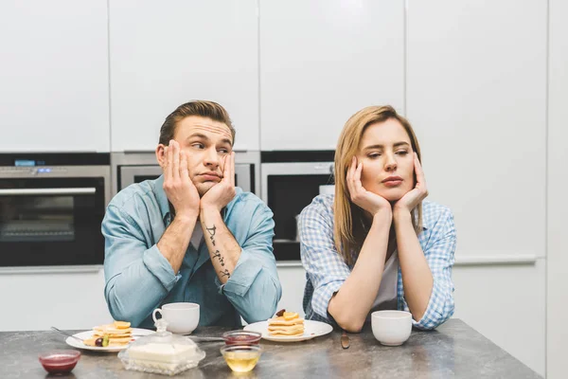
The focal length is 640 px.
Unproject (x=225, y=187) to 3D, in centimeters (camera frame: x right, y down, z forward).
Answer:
(-18, -1, 196)

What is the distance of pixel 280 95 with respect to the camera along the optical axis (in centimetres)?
319

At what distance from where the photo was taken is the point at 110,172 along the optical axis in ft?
10.3

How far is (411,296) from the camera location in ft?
5.69

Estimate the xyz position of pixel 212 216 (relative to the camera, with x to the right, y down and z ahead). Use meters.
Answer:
(-0.21, 0.08, 1.90)

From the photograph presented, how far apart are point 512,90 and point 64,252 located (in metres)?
2.39

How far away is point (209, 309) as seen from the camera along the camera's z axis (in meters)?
1.96

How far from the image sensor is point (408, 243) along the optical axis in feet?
5.88

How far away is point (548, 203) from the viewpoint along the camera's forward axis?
3240mm

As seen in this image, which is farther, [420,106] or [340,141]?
[420,106]

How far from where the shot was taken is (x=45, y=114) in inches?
122

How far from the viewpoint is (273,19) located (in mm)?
3189

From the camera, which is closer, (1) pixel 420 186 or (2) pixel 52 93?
(1) pixel 420 186

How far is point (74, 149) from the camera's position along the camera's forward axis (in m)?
3.12

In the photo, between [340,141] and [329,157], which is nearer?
[340,141]

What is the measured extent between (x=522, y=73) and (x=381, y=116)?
1.63m

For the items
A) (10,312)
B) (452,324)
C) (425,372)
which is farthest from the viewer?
(10,312)

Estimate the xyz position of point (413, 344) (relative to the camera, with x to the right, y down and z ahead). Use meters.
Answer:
(0.31, 0.37, 1.51)

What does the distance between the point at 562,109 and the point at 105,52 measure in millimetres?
2314

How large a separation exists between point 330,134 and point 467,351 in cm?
189

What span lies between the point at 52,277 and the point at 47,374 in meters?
1.93

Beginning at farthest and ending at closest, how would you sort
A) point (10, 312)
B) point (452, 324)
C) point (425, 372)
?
point (10, 312) > point (452, 324) > point (425, 372)

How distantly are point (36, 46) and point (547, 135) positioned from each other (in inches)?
102
